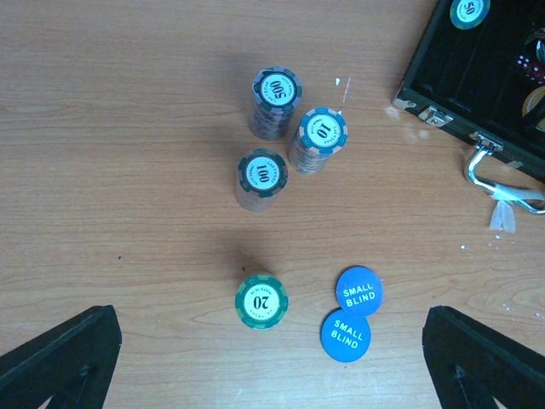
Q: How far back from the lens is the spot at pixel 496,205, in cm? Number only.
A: 34.9
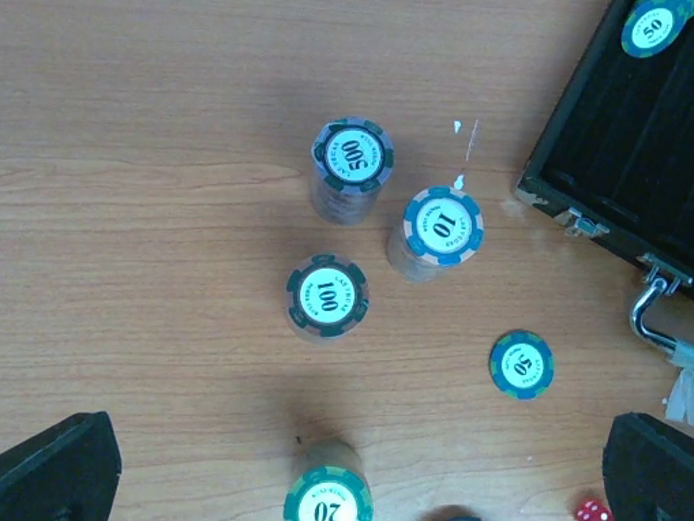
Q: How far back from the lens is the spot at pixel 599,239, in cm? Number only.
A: 32.8
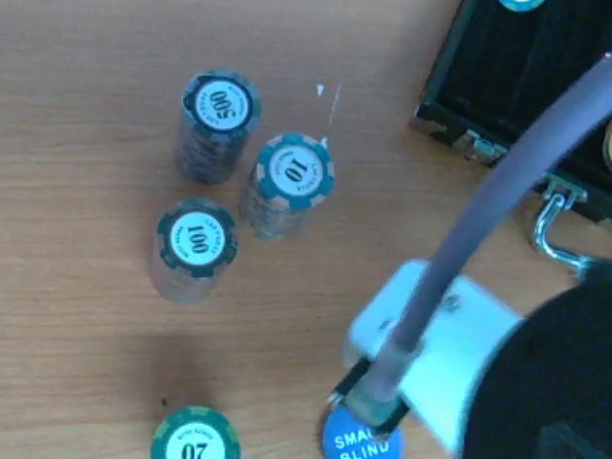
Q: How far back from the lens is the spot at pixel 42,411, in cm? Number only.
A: 32.0
